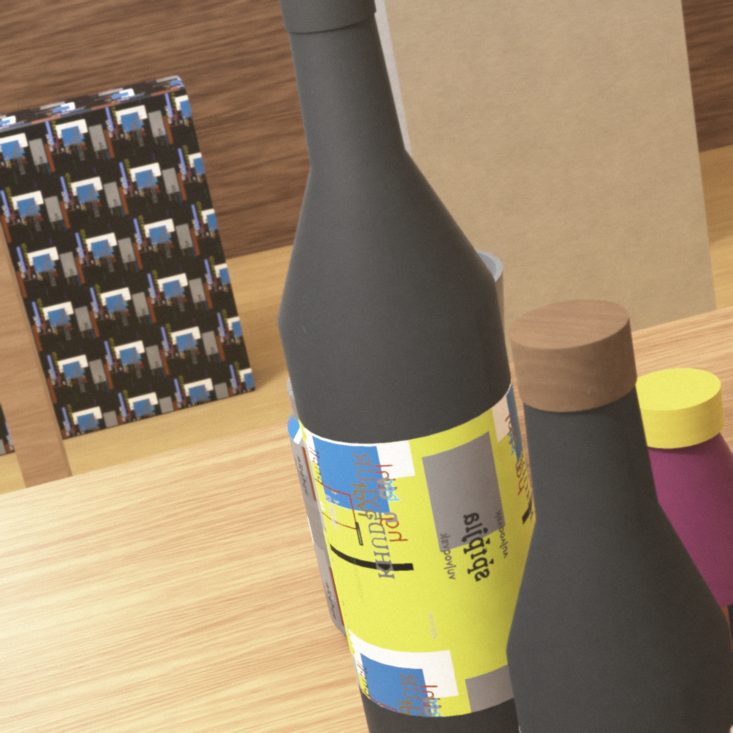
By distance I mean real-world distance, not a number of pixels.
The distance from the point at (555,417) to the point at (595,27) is 1853 millimeters.
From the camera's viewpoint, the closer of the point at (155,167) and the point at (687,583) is the point at (687,583).
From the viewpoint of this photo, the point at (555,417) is 427 millimeters away.
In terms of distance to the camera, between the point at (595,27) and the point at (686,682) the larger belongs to the point at (595,27).
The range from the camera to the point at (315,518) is 725 millimeters.
